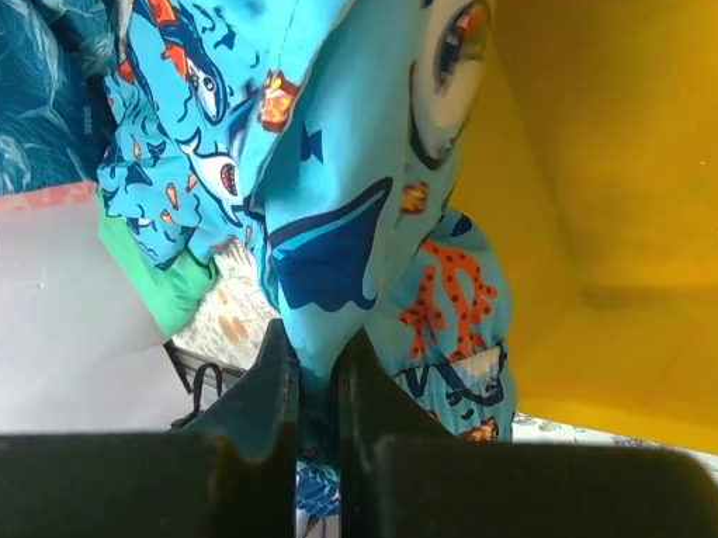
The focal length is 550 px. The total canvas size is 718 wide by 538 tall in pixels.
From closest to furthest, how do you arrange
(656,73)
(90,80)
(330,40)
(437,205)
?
1. (330,40)
2. (437,205)
3. (656,73)
4. (90,80)

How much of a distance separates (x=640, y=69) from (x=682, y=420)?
0.380 ft

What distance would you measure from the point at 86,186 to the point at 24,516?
77.7 cm

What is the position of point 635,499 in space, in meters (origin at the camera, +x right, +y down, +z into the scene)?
(0.016, 0.013, 0.033)

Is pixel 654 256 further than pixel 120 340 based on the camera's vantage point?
No

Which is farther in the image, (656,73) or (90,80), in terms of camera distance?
(90,80)

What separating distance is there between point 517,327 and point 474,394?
79mm

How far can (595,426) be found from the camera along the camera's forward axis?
19.9 centimetres

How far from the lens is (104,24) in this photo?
0.46m

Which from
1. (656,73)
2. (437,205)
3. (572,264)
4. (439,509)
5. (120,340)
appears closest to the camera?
(439,509)

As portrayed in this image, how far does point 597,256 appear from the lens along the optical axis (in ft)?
0.77

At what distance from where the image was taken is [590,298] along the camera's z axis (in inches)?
9.68

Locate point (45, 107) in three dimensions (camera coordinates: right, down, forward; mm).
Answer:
(-276, -143, 468)

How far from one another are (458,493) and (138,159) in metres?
0.48

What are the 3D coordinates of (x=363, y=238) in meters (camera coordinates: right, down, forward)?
(0.001, -0.006, 0.105)

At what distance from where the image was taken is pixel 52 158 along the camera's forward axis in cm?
48.4

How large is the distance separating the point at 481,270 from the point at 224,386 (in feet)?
2.03

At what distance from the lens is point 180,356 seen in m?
0.87

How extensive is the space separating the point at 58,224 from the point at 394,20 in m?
0.81

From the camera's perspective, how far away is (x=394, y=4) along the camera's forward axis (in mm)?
93

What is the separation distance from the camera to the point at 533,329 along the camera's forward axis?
231 mm

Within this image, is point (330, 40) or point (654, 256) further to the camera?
point (654, 256)

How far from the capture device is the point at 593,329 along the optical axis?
0.772ft
